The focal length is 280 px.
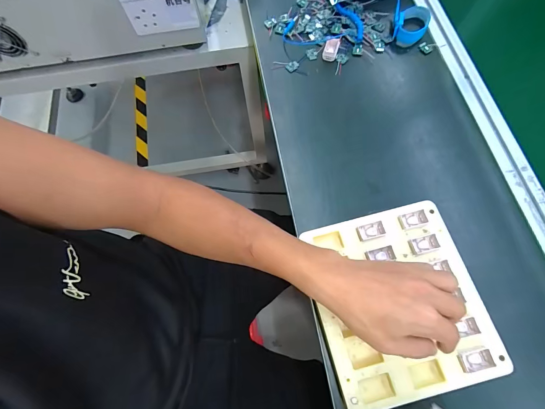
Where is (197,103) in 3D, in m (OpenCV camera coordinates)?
(-0.368, -0.499, 1.399)

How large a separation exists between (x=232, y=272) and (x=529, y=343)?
1.401 ft

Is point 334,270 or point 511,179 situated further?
point 511,179

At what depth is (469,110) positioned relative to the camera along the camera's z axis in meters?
0.43

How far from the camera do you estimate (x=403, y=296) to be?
0.25 metres

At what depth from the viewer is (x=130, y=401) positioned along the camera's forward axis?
272 mm

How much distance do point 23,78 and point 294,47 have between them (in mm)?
571

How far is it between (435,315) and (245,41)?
0.60 metres

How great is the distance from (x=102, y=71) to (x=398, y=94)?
0.60 m

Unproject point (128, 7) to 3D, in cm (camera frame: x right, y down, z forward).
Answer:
(-25.0, -34.2, 49.1)

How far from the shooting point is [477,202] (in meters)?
0.39

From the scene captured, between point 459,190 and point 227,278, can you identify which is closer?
point 459,190

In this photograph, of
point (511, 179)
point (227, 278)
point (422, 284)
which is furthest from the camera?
point (227, 278)

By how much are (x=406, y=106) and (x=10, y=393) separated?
1.738 feet

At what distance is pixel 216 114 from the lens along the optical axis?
1397mm

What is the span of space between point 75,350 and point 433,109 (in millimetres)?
525

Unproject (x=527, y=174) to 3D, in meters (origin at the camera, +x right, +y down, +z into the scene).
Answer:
(0.352, -0.041, 0.390)

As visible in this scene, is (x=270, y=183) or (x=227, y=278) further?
(x=270, y=183)

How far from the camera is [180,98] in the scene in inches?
55.35

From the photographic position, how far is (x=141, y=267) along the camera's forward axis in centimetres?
38.7

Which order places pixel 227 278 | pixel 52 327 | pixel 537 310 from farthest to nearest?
pixel 227 278 > pixel 537 310 > pixel 52 327

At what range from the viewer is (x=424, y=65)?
469 millimetres

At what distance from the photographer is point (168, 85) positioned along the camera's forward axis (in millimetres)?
1381
